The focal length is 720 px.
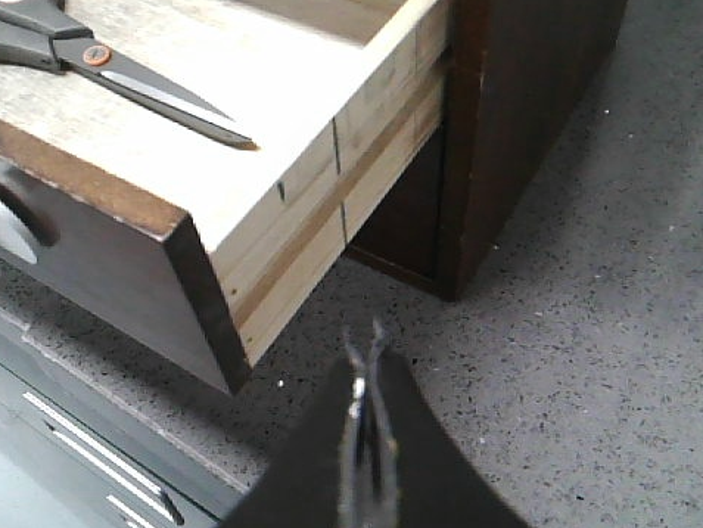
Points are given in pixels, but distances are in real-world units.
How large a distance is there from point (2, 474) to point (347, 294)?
86.3 centimetres

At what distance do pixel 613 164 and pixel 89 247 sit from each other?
0.321 meters

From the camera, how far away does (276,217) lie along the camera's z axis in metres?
0.195

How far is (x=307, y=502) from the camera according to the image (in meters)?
0.076

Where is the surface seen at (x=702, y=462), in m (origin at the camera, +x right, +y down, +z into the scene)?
(0.147, 0.082, 0.307)

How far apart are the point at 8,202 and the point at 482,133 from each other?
0.165 m

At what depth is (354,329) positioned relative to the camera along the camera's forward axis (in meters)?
0.354

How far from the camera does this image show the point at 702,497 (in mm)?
299

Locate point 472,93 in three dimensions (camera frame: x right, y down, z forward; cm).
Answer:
(4.3, -6.1, 25.2)

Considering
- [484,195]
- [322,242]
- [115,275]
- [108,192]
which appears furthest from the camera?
[484,195]

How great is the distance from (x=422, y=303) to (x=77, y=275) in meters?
0.192

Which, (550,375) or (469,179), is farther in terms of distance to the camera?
(550,375)

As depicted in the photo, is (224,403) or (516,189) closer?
(224,403)

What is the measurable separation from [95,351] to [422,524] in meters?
0.313

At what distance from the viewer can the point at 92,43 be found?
0.976 feet

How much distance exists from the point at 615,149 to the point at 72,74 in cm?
29.8

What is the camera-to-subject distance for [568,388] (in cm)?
33.1

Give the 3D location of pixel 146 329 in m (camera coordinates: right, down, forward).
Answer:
(-0.058, 0.018, 0.207)

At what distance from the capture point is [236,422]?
13.00 inches

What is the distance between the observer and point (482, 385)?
0.333 m

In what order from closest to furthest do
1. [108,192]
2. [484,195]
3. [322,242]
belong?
[108,192], [322,242], [484,195]

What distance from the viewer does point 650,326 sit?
0.348 metres
